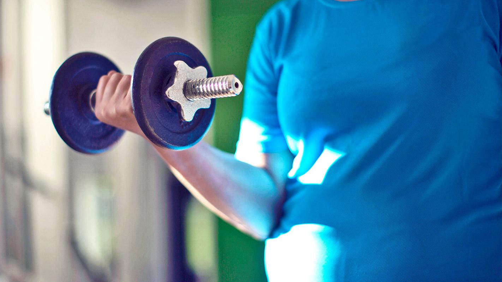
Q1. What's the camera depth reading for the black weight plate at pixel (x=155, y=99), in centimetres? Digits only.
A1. 73.4

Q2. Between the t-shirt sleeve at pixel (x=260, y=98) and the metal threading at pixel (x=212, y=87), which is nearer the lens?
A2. metal threading

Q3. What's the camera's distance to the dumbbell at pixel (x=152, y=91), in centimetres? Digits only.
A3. 73.3

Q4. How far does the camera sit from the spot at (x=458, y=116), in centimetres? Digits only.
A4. 70.2

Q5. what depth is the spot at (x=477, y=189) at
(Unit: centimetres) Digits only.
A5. 69.1

